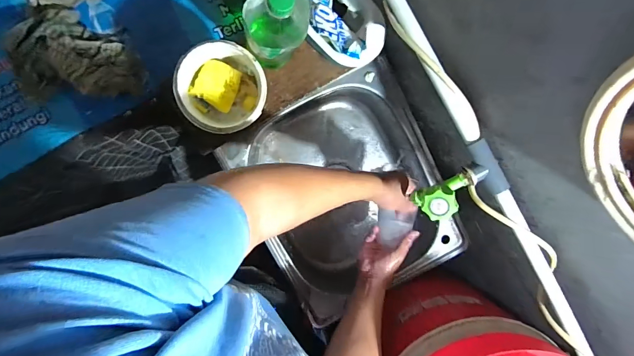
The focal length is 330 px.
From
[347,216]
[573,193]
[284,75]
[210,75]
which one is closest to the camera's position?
[573,193]

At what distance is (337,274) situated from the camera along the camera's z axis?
80.1cm

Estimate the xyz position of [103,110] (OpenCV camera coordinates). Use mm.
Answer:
(-374, -118, 580)

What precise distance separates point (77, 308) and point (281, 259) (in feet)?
1.861

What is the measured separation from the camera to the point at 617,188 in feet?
1.113

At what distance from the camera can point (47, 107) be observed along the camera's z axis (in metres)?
0.583

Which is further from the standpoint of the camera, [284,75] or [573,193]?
[284,75]

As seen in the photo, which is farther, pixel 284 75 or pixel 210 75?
pixel 284 75

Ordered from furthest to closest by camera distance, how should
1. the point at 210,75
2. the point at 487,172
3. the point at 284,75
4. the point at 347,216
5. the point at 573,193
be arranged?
the point at 347,216 → the point at 284,75 → the point at 210,75 → the point at 487,172 → the point at 573,193

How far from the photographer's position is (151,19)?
0.603 m

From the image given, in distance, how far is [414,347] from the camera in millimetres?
545

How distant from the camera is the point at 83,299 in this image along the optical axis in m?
0.143

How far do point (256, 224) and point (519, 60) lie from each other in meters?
0.357

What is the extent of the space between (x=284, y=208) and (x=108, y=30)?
497 mm

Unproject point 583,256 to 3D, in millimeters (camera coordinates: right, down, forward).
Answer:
(385, 113, 478)

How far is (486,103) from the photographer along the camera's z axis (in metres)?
0.482

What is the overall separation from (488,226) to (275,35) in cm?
57.9

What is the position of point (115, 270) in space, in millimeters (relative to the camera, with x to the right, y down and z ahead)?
(-99, 46, 162)

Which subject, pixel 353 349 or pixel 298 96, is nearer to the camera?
pixel 353 349

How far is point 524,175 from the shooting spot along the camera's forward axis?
505 millimetres

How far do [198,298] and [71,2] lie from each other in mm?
612

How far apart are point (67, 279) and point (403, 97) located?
636 mm

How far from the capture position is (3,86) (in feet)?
1.893
